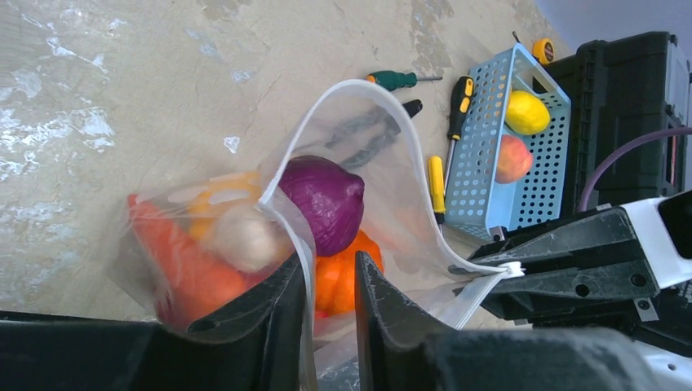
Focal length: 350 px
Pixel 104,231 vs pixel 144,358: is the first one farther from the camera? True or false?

true

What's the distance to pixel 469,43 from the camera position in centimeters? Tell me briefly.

Its depth is about 58.5 cm.

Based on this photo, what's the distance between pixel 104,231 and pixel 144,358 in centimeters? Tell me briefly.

The distance is about 31.1 cm.

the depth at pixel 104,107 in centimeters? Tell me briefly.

The camera is 28.7 cm from pixel 104,107.

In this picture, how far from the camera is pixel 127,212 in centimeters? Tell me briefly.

29.7 cm or so.

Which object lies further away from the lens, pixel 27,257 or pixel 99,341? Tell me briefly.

I think pixel 27,257.

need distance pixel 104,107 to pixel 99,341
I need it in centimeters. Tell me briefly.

That's roughly 32.5 cm.

